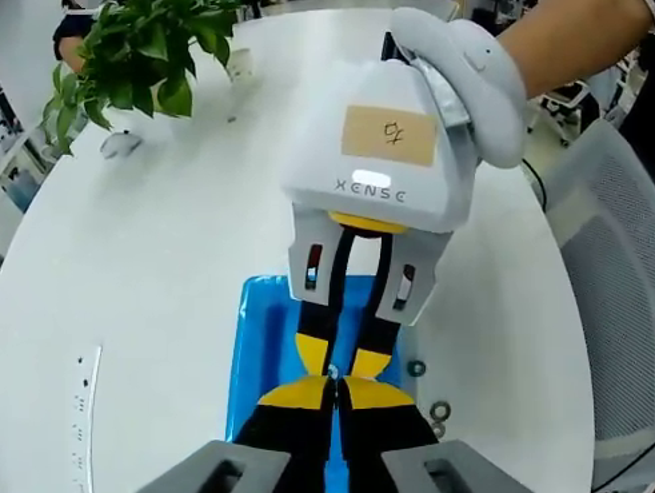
whats closer to the camera the spot at pixel (122, 349) or the spot at pixel (348, 198)
The spot at pixel (348, 198).
Let me know the depth of the spot at pixel (308, 295).
16.1 centimetres.
Distance between the spot at pixel (342, 122) and the spot at pixel (348, 198) please
2.3 centimetres.
Does the spot at pixel (123, 183) appear deeper in the image than the spot at pixel (106, 310)? Return a boolean.
True
Is the spot at pixel (274, 346) less than 50 centimetres away from where the picture was taken? Return a boolean.
True
what is distance of the spot at pixel (342, 122) to the camera
7.7 centimetres.
what is distance between the spot at pixel (106, 310) and the spot at pixel (274, 346)
24.2 centimetres.
I need the actual distance from the spot at pixel (123, 183) to the spot at pixel (308, 295), not the on-screen one.
46.8 centimetres.
